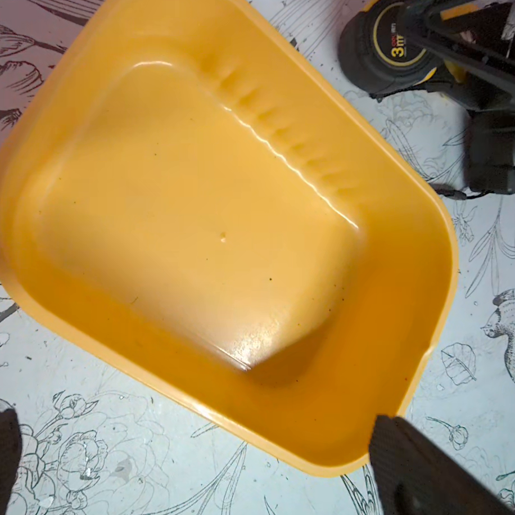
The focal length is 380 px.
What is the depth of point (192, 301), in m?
0.23
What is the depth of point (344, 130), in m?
0.21
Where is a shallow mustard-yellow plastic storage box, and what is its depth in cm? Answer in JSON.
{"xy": [213, 229], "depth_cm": 23.9}
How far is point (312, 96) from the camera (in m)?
0.20
